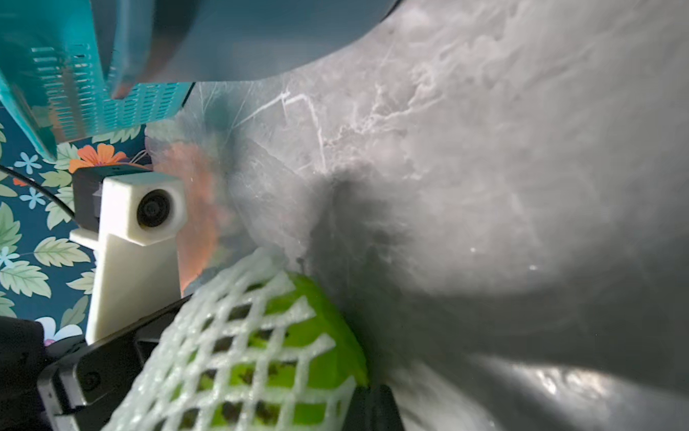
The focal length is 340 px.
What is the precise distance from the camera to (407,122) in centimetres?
10.1

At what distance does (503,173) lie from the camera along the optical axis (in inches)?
3.08

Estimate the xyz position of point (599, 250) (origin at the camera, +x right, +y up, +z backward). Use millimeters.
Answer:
(50, -6, -64)

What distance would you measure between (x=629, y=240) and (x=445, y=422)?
0.074m

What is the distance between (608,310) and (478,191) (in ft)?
0.116

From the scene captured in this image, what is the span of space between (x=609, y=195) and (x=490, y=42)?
40 mm

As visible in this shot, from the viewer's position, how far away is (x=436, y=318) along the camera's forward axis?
0.102m

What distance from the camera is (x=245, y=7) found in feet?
0.238

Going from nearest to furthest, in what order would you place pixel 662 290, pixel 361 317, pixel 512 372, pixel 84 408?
1. pixel 662 290
2. pixel 512 372
3. pixel 361 317
4. pixel 84 408

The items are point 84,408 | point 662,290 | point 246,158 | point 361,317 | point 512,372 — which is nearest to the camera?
point 662,290

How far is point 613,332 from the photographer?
0.064m

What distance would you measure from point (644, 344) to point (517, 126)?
0.151ft

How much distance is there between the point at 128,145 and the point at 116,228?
1.917ft

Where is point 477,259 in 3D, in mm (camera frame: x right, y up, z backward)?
(35, -11, -88)

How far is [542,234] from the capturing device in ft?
0.239

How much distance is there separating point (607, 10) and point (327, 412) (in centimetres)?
11.1

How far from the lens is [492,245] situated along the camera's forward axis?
0.273 feet

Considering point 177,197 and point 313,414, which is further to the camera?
point 177,197

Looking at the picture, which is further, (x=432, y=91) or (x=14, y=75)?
(x=14, y=75)

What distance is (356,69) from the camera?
0.118 meters

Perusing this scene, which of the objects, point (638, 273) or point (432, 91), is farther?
point (432, 91)

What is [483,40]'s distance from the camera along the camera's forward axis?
7.8 cm

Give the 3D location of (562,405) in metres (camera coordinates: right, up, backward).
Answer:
(0.049, -0.040, -0.075)
